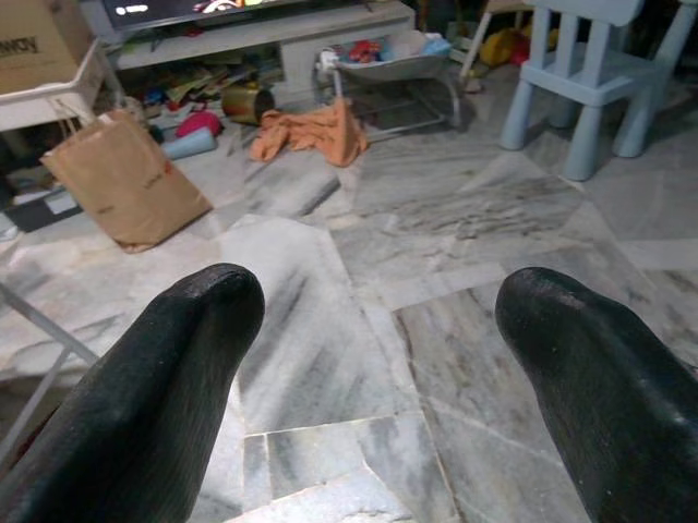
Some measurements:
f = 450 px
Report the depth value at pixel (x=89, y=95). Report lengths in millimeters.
Estimated at 1344mm.

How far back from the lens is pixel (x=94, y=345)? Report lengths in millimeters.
Roughly 1066mm from the viewpoint.

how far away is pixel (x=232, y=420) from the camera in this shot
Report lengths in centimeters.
Estimated at 90.2cm.

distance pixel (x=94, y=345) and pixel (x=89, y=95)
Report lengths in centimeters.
About 77.7cm apart.

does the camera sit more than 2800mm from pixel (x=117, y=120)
No.

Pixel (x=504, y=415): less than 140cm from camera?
Yes.

